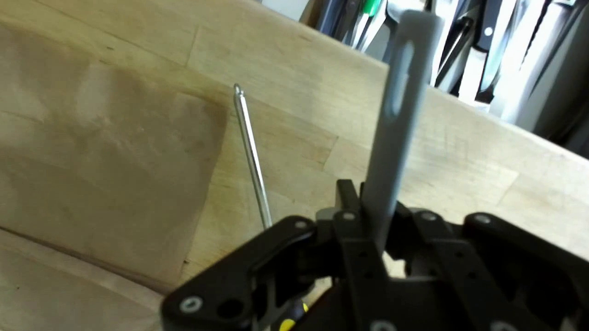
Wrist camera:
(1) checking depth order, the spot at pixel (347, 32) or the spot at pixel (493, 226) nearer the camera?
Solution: the spot at pixel (493, 226)
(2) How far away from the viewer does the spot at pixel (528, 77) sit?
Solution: 0.348 meters
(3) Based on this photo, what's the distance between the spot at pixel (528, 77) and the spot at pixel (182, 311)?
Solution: 0.399 meters
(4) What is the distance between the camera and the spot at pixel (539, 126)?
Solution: 0.365 meters
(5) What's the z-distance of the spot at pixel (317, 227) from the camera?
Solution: 0.123 meters
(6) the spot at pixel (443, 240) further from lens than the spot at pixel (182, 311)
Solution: yes
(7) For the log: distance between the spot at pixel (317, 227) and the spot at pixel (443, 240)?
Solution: 0.042 meters
